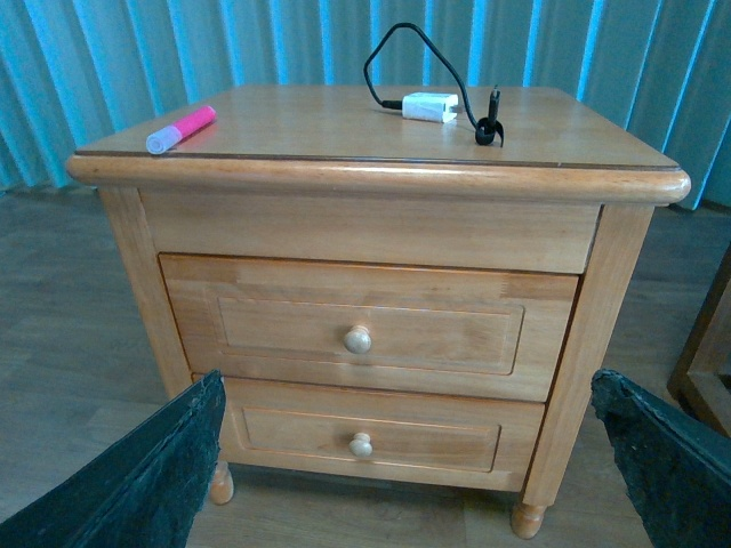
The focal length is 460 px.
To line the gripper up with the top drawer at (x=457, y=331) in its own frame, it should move 0.075 m right and 0.182 m down.
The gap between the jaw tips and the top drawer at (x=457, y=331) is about 0.330 m.
